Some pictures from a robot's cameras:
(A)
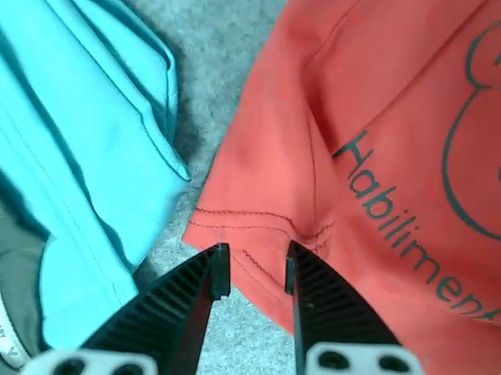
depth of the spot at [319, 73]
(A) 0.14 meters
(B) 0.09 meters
A

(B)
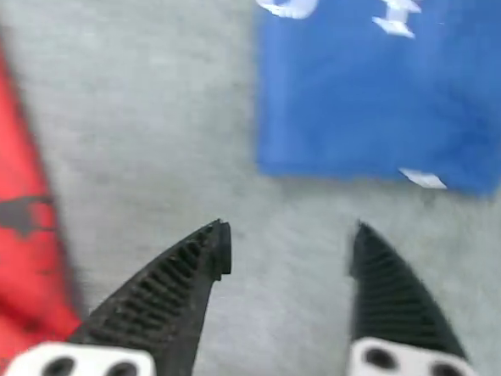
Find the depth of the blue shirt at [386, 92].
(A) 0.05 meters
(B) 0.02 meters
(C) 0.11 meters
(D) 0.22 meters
D

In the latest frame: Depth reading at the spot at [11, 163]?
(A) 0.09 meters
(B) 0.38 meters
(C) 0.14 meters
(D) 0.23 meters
D

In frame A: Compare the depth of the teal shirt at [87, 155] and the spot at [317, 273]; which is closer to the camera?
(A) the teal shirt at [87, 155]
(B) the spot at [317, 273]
B

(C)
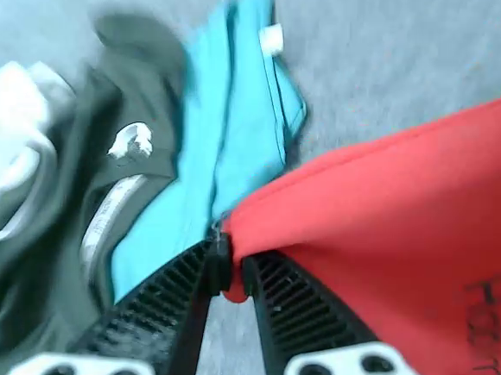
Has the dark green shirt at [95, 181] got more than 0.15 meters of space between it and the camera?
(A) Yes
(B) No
A

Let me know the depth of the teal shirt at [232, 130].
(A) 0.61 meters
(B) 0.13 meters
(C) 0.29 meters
C

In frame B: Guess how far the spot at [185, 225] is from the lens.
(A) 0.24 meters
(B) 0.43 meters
A

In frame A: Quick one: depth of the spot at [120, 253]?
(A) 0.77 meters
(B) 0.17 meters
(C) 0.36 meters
B

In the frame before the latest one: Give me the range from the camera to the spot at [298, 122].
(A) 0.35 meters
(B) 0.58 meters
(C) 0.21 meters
C

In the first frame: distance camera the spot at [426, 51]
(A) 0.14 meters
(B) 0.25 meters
A

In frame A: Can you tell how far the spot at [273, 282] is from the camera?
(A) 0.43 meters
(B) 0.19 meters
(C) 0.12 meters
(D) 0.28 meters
B

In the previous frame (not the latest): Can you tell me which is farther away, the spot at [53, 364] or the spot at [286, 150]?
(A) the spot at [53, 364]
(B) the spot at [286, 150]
B

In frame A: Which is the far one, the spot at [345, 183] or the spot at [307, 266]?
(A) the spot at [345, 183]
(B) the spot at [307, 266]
A

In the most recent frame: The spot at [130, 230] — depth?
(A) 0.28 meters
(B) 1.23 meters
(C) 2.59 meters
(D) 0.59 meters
A

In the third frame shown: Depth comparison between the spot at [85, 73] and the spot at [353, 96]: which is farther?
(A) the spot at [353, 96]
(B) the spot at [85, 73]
B

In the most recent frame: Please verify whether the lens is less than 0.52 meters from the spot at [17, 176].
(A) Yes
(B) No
A

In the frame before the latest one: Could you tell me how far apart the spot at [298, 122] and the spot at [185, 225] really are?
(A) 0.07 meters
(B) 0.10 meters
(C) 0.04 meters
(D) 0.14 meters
B

